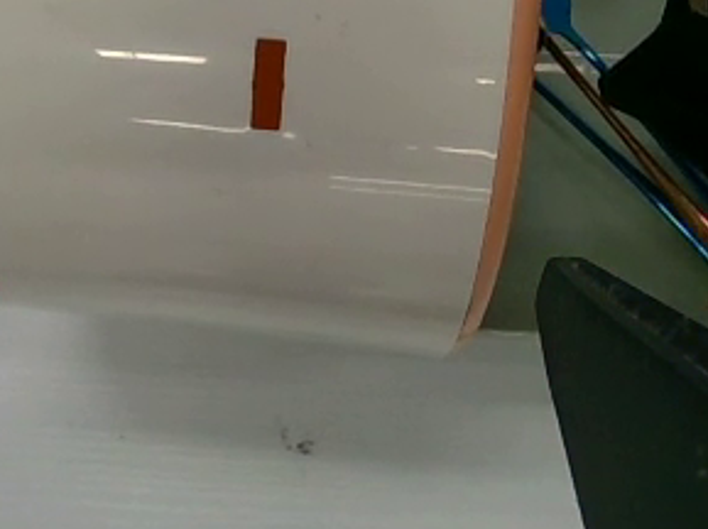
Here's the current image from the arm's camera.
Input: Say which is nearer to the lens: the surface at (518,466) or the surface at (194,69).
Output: The surface at (194,69) is nearer.
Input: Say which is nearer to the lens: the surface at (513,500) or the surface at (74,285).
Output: The surface at (74,285) is nearer.
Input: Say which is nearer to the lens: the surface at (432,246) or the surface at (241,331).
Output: The surface at (432,246) is nearer.
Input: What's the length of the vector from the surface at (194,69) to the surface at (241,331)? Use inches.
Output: I get 9.8 in.
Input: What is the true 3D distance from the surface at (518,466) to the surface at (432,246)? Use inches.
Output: Around 9.5 in.
